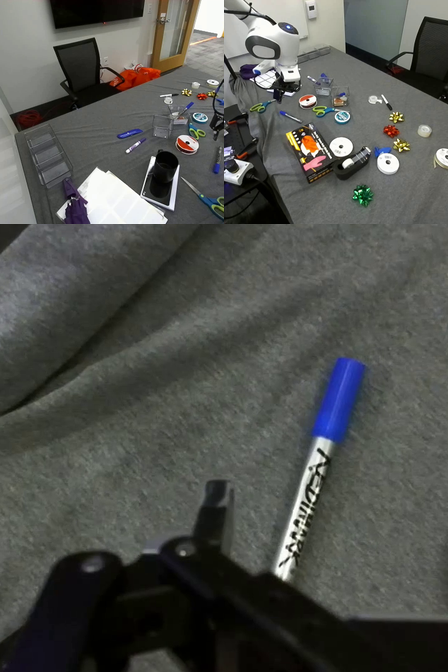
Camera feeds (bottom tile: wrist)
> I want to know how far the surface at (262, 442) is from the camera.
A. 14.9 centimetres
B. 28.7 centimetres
B
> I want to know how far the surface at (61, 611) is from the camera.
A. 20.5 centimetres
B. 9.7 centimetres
B
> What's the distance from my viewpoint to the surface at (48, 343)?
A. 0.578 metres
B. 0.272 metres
B
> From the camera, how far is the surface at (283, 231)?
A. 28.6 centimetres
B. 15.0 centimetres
A
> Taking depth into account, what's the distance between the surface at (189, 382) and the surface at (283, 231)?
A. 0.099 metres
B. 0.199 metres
A
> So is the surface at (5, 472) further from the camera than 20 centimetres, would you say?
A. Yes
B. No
A
